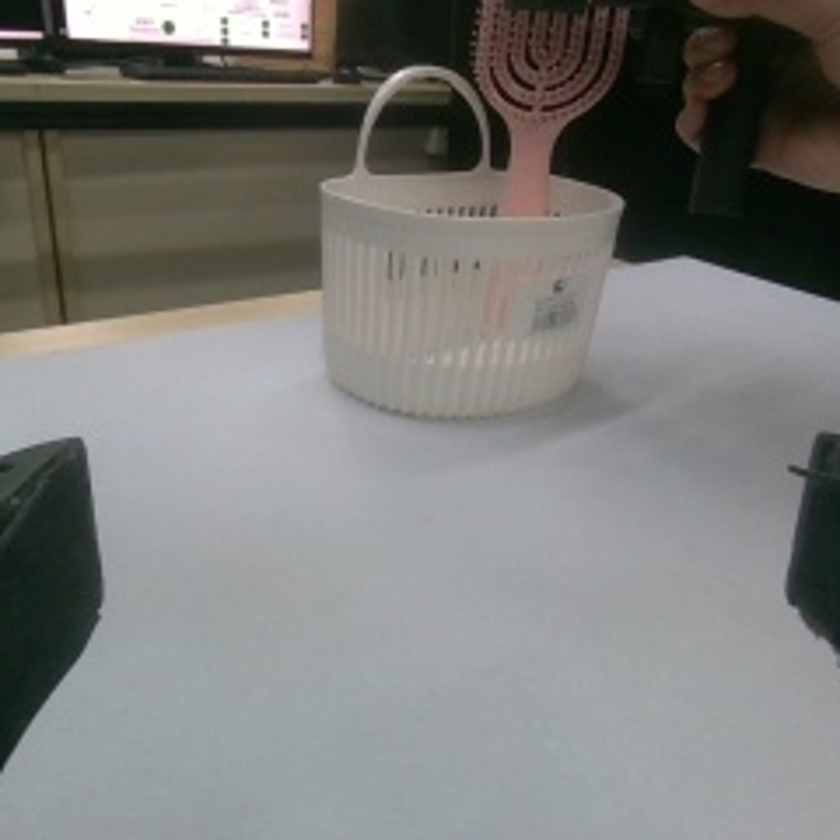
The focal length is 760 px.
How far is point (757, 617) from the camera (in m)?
0.26
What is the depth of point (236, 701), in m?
0.21
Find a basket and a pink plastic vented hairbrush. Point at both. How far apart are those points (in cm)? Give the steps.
Basket: at (463, 288), depth ≈ 33.8 cm
Pink plastic vented hairbrush: at (551, 54), depth ≈ 35.4 cm
Gap in the image plane ≈ 12.1 cm
Depth gap = 35.4 − 33.8 = 1.6 cm
Total distance = √(gap in the image plane² + depth gap²) = √(12.1² + 1.6²) = 12.2 cm
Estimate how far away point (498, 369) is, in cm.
36.1
